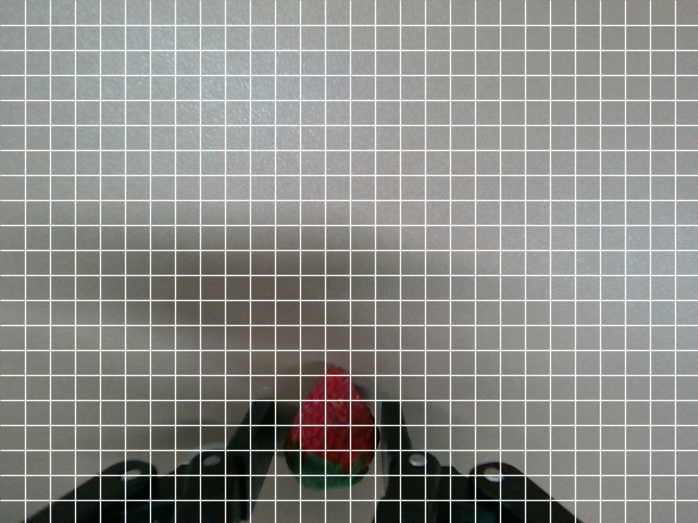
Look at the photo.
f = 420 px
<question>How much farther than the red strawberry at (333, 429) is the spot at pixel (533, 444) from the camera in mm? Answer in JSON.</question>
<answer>{"answer_mm": 45}</answer>
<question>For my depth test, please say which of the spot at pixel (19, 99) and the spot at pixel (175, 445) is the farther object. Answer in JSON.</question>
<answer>{"answer": "spot at pixel (175, 445)"}</answer>
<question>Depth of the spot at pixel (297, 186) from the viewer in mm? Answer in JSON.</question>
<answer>{"answer_mm": 140}</answer>
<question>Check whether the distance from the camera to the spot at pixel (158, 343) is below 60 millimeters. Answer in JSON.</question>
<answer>{"answer": false}</answer>
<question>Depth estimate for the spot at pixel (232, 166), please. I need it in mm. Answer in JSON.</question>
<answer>{"answer_mm": 135}</answer>
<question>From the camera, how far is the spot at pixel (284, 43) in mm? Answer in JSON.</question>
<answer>{"answer_mm": 131}</answer>
